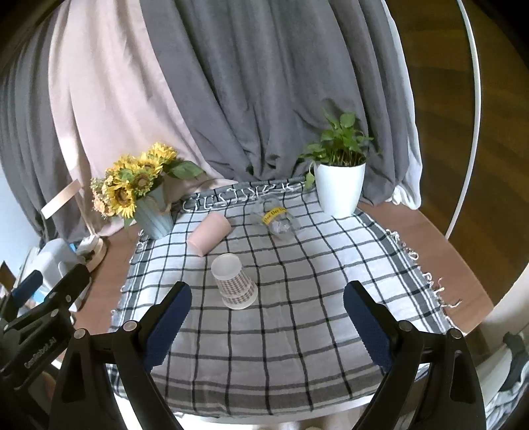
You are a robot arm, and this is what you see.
Question: With y measured upward from the image's bottom edge, is the y of the checked paper cup at (x=237, y=290) less than the y of the yellow label at (x=276, y=211)?
Answer: yes

Question: With pixel x growing to the right, is the x of the green plant at (x=342, y=145) minus the x of the pink cup at (x=215, y=226) negative or positive?
Answer: positive

Question: If someone viewed this photo upside down, would the green plant at (x=342, y=145) look higher than the yellow label at (x=276, y=211) to them?
Answer: no

